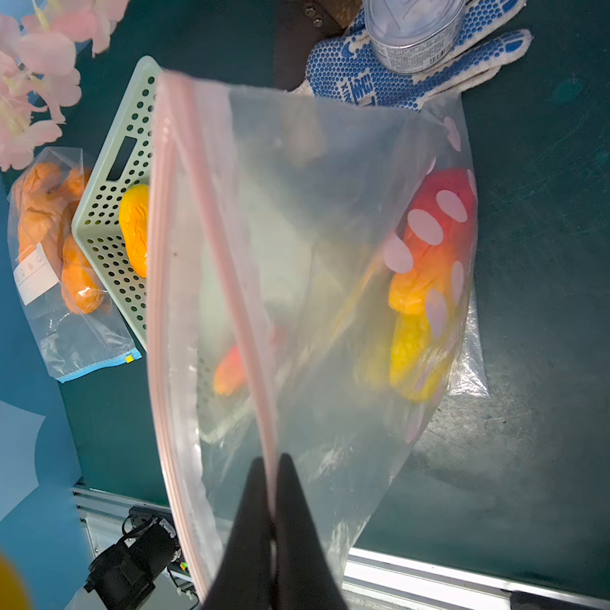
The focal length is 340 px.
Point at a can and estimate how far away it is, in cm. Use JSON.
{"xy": [414, 28], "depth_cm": 24.9}
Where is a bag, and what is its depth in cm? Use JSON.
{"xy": [79, 329], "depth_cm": 52.3}
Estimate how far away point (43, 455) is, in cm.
73.3
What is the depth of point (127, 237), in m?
0.481
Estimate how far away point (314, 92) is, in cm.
34.1
